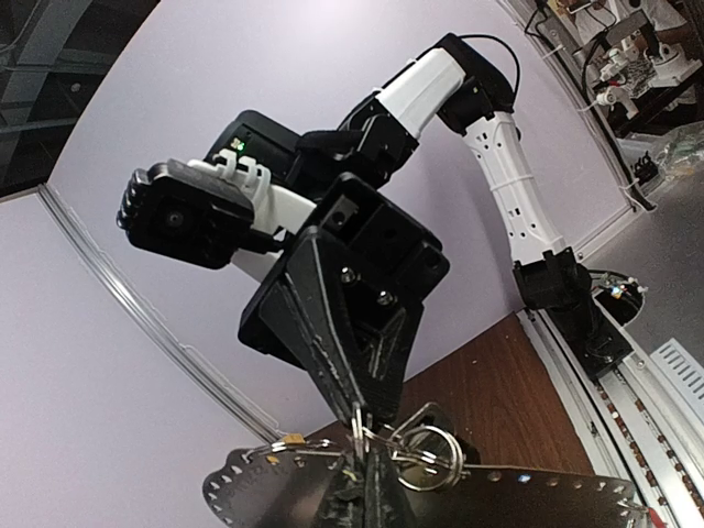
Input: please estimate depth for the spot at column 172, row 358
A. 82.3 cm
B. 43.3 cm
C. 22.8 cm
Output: A
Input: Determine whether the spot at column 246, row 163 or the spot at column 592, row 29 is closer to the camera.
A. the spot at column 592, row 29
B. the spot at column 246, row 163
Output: B
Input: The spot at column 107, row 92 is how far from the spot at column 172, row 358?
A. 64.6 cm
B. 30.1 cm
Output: A
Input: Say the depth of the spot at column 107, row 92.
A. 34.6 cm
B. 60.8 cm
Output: B
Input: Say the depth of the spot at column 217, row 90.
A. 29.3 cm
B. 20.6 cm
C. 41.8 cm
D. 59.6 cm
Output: D
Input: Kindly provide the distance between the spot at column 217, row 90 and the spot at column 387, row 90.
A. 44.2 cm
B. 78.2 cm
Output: A
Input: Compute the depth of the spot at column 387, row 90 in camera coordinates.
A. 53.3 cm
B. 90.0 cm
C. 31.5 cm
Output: C
